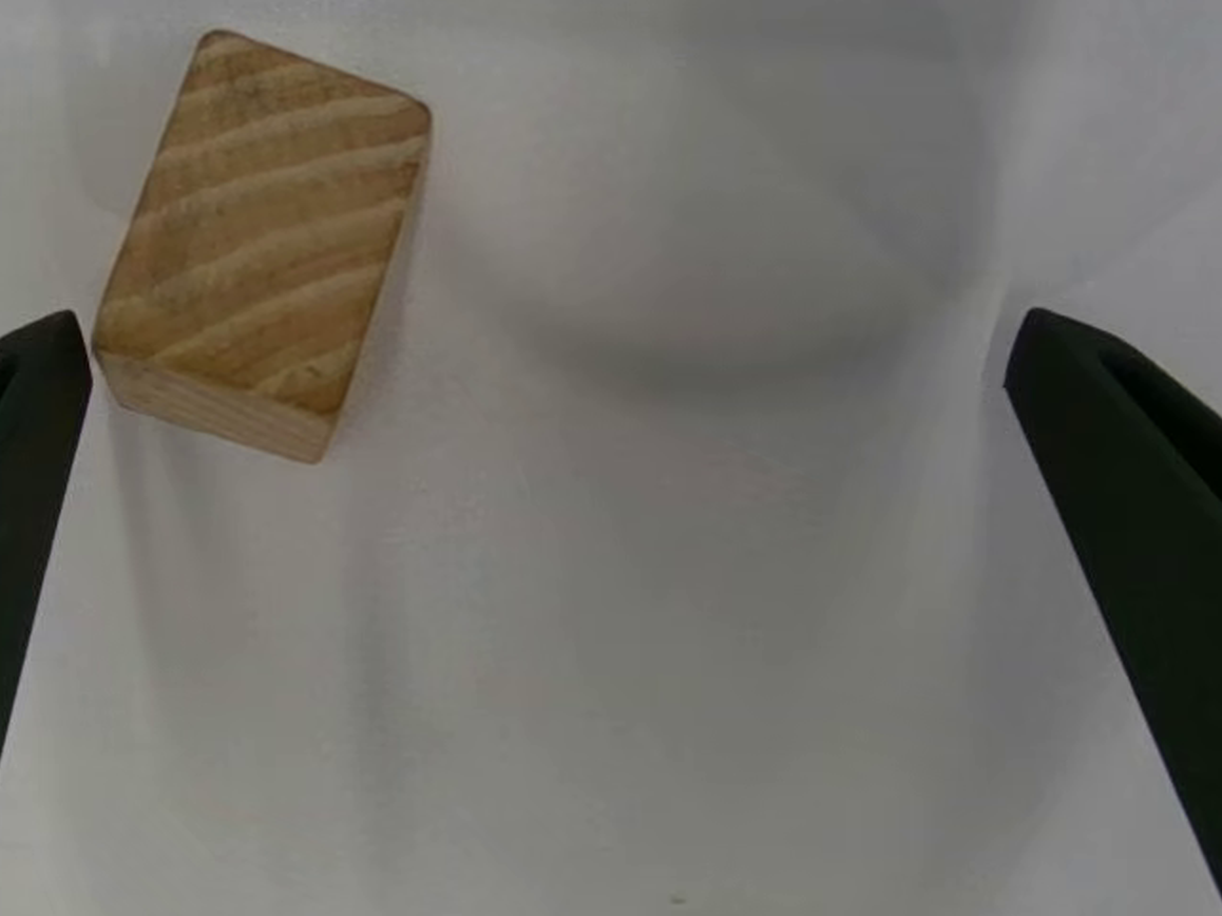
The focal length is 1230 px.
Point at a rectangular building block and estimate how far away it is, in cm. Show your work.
Pixel: (251, 267)
Edges: (137, 205), (380, 287)
Size in the image = √((380 − 137)² + (287 − 205)²) = 256 px
Actual size ≈ 2.6 cm
Distance = focal length × actual size / size in the image = 1230 × 2.6 / 256 = 12.5 cm
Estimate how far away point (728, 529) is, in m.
0.16
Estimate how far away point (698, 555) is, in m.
0.16
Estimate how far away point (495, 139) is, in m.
0.13
